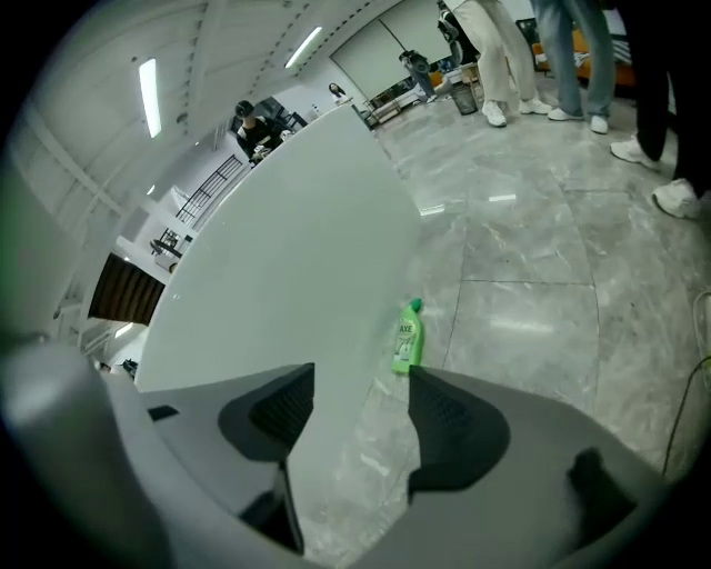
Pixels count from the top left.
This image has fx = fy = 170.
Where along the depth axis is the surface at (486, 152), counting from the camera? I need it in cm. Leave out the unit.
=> 68.6
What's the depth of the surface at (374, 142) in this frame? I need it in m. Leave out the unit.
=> 0.460
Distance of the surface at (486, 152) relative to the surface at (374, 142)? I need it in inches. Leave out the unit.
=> 30.8
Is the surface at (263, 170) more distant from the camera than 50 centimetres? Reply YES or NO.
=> NO
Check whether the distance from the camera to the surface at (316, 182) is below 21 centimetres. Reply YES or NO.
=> NO
